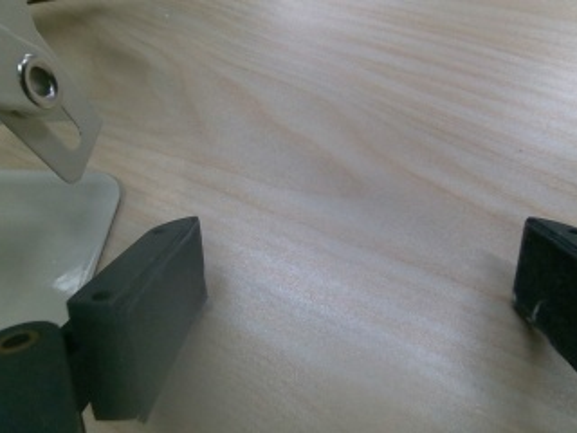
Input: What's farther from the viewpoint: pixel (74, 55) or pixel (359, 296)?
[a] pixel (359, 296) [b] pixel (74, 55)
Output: b
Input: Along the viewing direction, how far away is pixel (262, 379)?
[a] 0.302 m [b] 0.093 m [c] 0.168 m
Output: b
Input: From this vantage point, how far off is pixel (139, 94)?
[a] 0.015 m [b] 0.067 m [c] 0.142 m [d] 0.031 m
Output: c
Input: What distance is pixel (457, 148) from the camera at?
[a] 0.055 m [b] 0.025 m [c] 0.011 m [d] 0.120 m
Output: d
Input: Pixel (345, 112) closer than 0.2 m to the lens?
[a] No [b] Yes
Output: b
